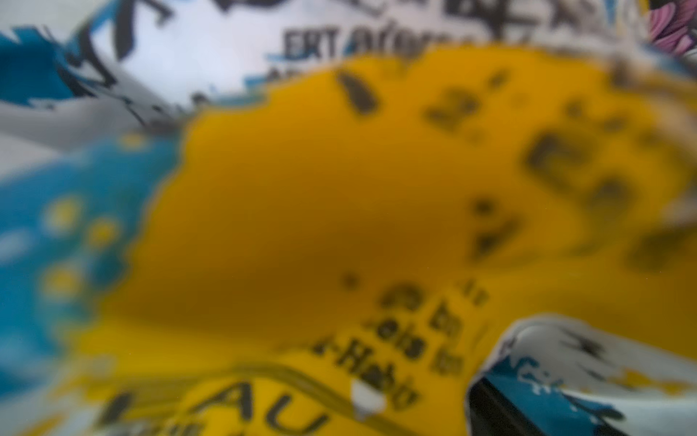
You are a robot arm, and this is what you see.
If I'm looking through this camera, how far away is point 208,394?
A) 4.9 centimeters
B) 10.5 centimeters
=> A)
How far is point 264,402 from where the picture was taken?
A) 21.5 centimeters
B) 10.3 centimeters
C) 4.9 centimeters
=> C)
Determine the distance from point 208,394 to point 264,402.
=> 1.1 centimeters
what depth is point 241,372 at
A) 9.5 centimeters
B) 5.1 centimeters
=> B)
